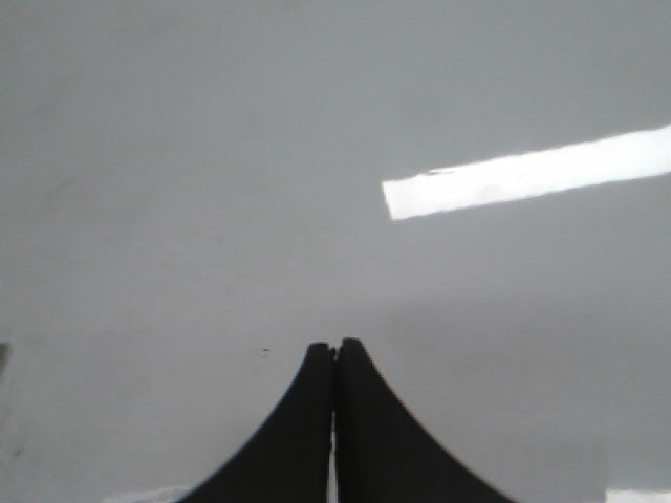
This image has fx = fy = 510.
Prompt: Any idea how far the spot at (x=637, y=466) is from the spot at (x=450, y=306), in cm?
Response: Roughly 9.8 cm

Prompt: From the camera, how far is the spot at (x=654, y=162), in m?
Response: Roughly 0.239 m

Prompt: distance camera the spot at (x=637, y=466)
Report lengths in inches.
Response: Roughly 8.2 in

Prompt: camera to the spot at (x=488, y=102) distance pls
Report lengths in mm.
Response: Roughly 272 mm

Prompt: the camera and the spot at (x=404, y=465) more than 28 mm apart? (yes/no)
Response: Yes

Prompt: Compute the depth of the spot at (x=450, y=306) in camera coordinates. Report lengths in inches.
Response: Roughly 9.7 in

